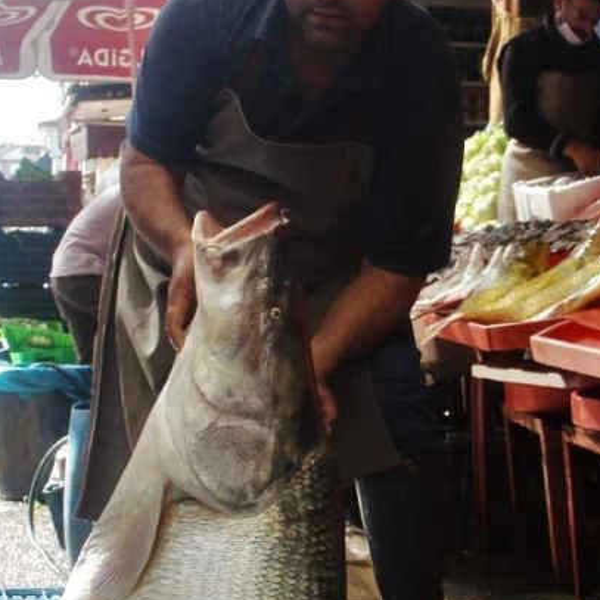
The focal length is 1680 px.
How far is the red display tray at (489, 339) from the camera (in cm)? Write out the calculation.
Edge pixels: (437, 338), (555, 324)
Actual span ≈ 39.3 cm
Span in the image = √((555 - 437)² + (338 - 324)²) = 119 px
Depth = focal length · actual span / span in the image = 1680 · 39.3 / 119 = 554.8 cm
